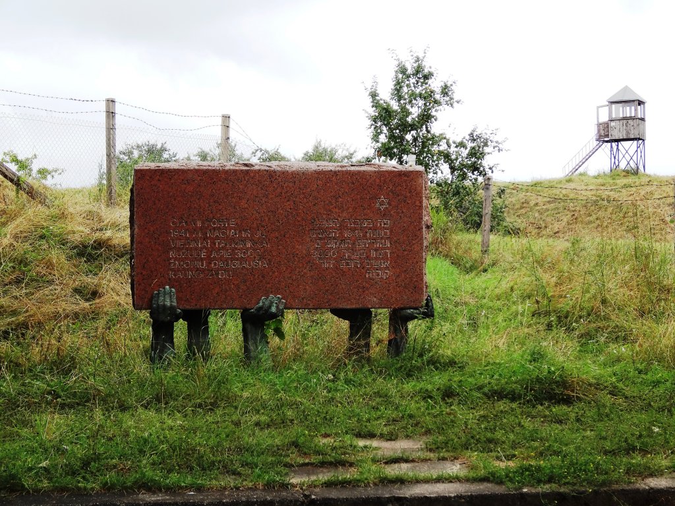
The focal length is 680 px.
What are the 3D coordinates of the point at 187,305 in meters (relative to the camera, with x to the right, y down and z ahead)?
(-1.22, 0.43, 5.48)

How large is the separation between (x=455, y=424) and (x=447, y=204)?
1162 centimetres

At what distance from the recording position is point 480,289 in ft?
31.4

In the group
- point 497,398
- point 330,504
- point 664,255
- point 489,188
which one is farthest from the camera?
point 489,188

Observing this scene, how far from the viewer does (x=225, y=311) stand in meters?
8.49

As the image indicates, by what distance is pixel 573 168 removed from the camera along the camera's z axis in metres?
37.0

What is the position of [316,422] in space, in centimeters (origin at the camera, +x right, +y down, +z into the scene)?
(-14, 108, 430)

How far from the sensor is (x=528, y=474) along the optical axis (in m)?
3.53

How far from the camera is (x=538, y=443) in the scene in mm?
4031

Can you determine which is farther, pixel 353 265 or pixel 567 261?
pixel 567 261

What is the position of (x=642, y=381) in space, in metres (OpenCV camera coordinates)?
(2.45, 1.03, 5.42)

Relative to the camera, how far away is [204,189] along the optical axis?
5457 millimetres

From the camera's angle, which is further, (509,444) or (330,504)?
(509,444)

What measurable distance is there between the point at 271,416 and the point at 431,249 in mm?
8256

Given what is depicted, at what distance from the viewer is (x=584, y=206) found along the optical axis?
70.6ft

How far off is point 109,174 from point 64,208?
142 cm

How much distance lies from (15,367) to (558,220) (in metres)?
18.1

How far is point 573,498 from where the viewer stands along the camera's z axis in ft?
11.2

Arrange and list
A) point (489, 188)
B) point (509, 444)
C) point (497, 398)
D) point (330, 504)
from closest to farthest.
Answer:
point (330, 504) → point (509, 444) → point (497, 398) → point (489, 188)

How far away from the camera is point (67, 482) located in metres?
3.40

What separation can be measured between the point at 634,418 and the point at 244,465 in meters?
2.66

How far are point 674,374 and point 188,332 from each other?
406cm

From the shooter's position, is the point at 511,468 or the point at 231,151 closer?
the point at 511,468
